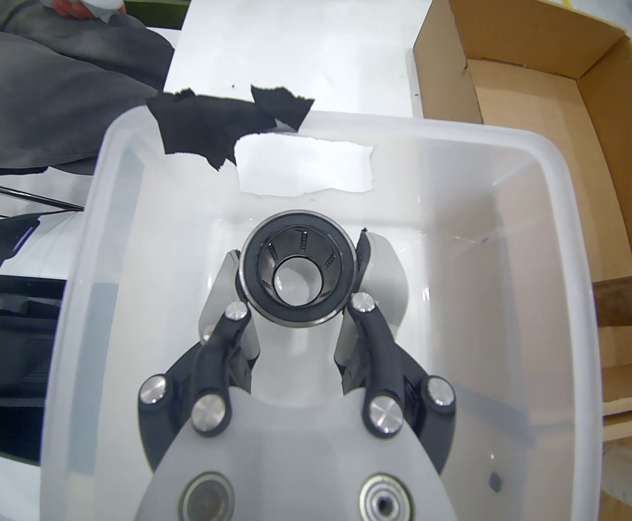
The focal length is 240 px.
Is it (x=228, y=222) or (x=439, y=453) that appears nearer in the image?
(x=439, y=453)

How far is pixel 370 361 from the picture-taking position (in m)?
0.071

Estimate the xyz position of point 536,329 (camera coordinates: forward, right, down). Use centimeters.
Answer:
(9.5, 9.9, 3.4)

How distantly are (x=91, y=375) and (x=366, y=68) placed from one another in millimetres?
307

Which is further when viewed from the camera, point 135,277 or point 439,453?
point 135,277

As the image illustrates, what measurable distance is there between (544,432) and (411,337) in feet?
0.295

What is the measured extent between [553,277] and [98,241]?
0.596 feet

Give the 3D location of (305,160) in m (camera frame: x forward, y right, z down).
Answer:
(0.119, -0.002, -0.046)

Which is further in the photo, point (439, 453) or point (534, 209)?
point (534, 209)

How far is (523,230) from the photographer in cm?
10.5

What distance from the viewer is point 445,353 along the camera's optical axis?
0.156m

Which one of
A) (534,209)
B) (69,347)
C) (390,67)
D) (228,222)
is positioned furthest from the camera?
(390,67)

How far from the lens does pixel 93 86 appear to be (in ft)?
1.034

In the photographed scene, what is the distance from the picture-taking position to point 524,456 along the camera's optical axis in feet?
0.299

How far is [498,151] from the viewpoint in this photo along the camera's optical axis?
0.101 m

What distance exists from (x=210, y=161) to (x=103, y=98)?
37.1 cm

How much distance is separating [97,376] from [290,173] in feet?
0.412

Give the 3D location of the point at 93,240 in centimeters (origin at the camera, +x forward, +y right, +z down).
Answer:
(8.6, -8.1, -0.4)

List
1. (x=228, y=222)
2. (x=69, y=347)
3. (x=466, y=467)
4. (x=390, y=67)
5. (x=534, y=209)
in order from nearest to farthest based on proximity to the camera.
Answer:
(x=69, y=347), (x=534, y=209), (x=466, y=467), (x=228, y=222), (x=390, y=67)

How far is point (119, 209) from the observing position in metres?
0.097

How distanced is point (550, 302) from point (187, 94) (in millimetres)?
171

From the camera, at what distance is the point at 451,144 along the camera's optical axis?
0.333 ft

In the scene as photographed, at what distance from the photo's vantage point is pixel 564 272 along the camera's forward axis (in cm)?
8.6
